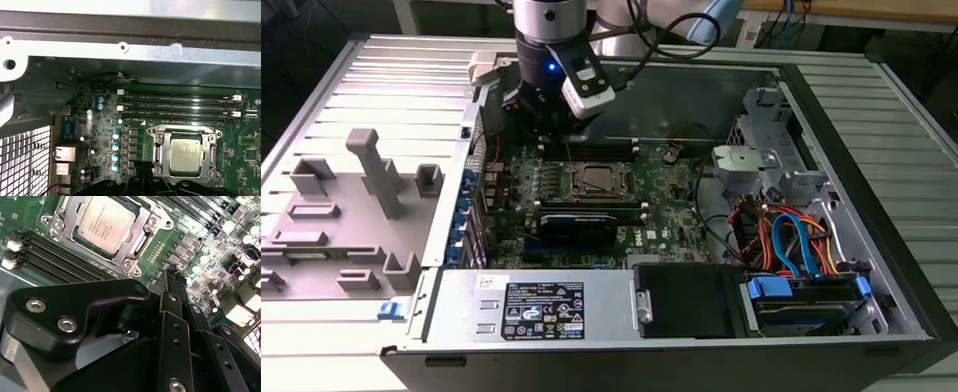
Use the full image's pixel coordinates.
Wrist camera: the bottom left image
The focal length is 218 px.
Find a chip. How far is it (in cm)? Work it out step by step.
Pixel: (105, 222)
Opposite edges: (94, 245), (118, 202)
Size in pixels = √((118 - 94)² + (245 - 202)²) = 49 px
Actual size ≈ 4.2 cm
Distance from the camera = focal length · actual size / size in pixels = 218 · 4.2 / 49 = 18.7 cm
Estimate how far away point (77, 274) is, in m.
0.22
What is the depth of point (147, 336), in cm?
10.5
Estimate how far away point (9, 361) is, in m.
0.08
